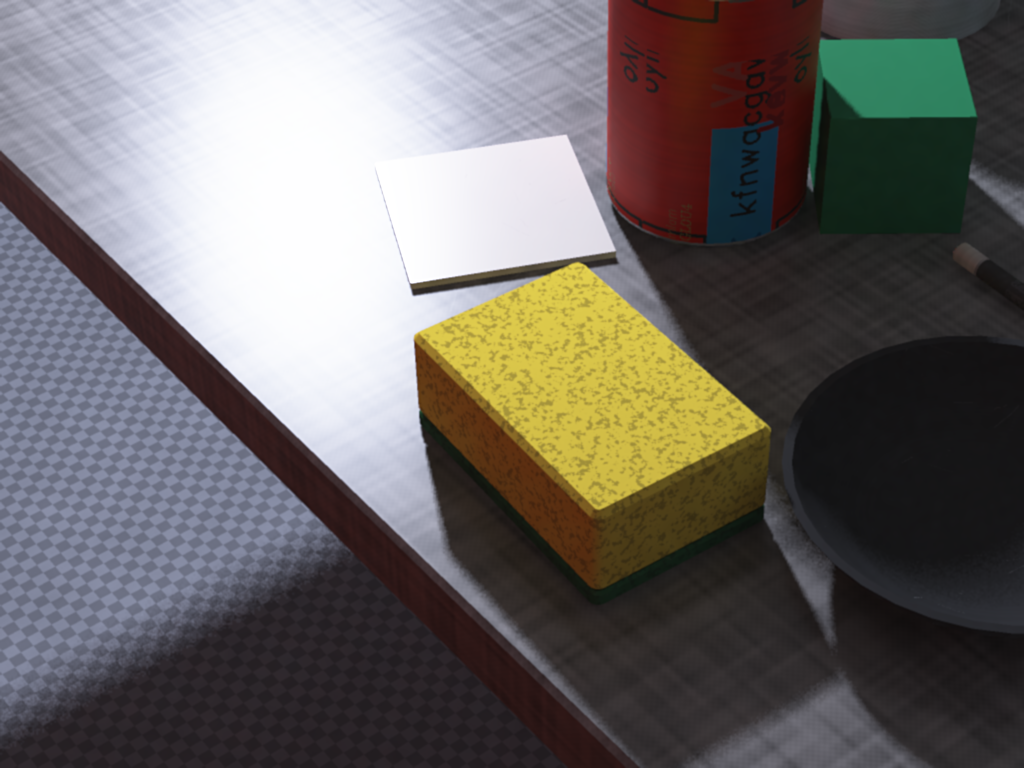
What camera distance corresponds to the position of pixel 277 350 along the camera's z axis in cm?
71.5

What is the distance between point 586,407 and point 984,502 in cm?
12.9

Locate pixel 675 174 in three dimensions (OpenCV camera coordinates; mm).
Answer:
(57, -73, 729)

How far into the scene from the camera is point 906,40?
2.490ft

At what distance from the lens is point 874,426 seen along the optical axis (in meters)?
0.664

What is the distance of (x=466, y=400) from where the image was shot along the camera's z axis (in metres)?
0.643

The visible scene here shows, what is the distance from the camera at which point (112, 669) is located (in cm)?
161.5

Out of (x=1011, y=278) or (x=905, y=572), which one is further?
(x=1011, y=278)

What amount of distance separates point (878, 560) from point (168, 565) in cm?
114.2

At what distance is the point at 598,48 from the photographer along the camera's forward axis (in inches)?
33.59

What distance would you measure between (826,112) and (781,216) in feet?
0.135

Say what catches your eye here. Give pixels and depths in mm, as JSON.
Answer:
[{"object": "sponge", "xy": [591, 430], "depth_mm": 624}, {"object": "tile", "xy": [492, 211], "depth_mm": 767}]

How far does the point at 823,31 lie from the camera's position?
85.8cm

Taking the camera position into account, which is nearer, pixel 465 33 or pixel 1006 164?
pixel 1006 164

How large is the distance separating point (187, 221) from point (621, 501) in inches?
9.70

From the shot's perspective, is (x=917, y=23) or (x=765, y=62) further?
(x=917, y=23)

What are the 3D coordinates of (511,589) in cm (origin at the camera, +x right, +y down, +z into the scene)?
(0.0, 6.2, 63.0)

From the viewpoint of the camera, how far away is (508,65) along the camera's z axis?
84.5cm
